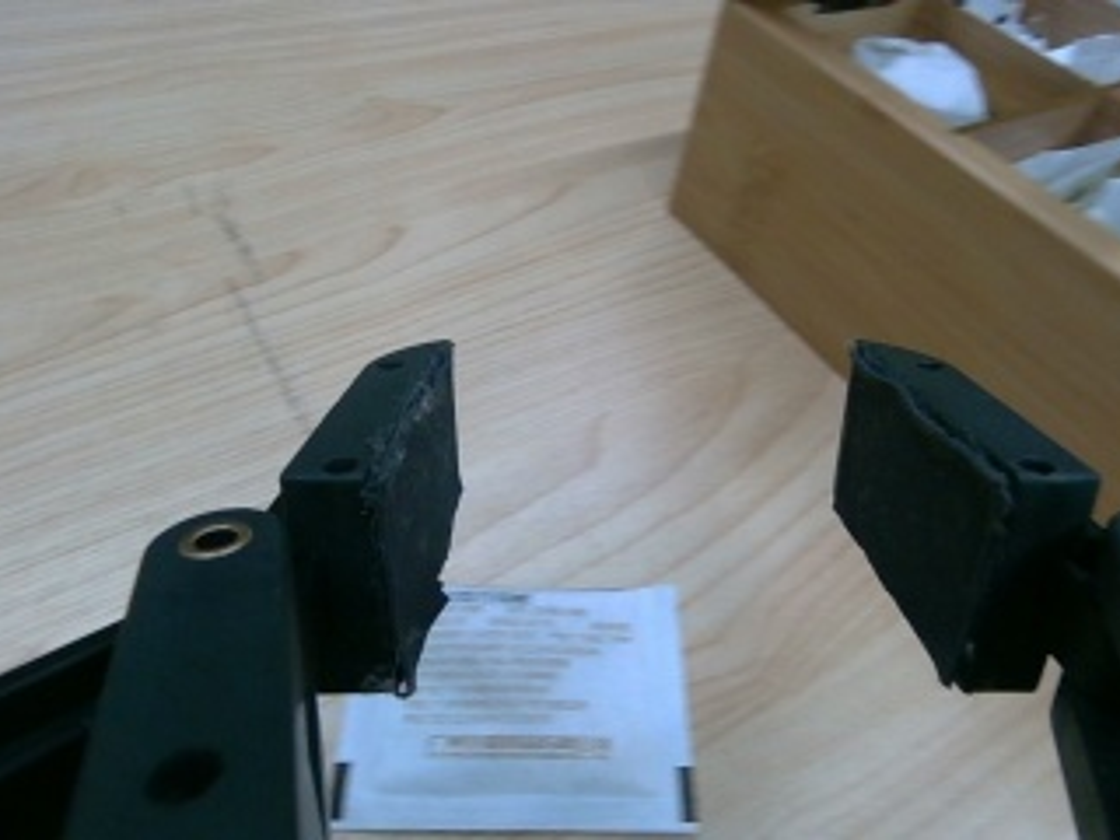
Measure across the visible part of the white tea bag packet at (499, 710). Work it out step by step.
Physical span ≈ 6.9 cm
Edge pixels: (344, 710), (684, 710)
Span in the image = 684 - 344 = 340 px
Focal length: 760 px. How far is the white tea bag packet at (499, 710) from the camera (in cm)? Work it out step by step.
Depth = focal length · physical span / span in the image = 760 · 6.9 / 340 = 15.4 cm
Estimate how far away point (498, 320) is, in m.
0.224
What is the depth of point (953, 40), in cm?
24.2
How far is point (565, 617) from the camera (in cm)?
16.9
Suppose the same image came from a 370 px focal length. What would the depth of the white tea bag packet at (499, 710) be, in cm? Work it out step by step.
Depth = focal length · physical span / span in the image = 370 · 6.9 / 340 = 7.5 cm
